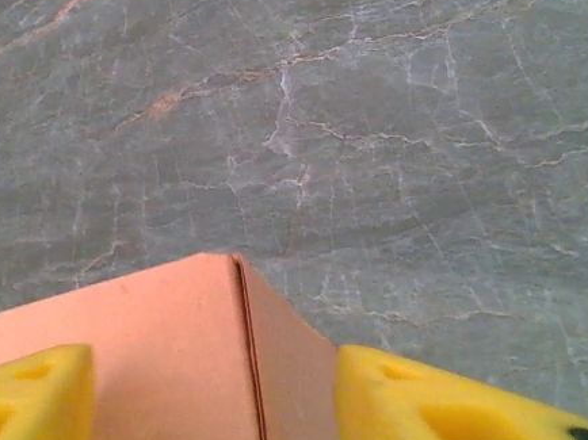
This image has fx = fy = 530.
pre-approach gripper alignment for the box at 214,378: left by 1 millimeter, down by 1 millimeter
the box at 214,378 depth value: 93 millimeters
